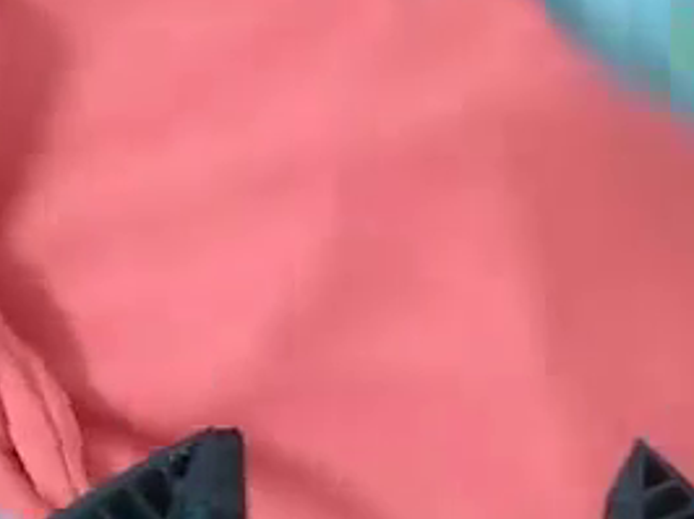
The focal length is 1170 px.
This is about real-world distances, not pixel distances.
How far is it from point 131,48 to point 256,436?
0.08 m

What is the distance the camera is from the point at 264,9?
0.21 meters

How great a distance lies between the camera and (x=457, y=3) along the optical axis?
0.21 meters

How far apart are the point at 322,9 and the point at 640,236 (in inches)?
2.90

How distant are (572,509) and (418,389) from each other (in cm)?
4.2

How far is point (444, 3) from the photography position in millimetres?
211

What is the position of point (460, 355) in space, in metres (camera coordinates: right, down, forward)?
(0.022, 0.019, 0.229)

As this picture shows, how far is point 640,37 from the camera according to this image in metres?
0.21

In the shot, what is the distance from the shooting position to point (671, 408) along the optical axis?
23.4 cm

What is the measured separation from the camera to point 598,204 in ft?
0.73

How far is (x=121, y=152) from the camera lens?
0.704ft

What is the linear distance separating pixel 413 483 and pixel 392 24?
0.09 meters

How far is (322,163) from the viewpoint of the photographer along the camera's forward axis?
21.7cm

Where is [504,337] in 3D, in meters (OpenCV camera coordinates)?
(0.031, 0.015, 0.228)

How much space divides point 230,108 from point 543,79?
0.188 feet

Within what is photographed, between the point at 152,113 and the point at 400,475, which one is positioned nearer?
the point at 152,113

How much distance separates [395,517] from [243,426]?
0.04 m

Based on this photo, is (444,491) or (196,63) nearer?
(196,63)

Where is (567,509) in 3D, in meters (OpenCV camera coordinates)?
(0.045, 0.051, 0.239)

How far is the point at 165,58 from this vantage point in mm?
210
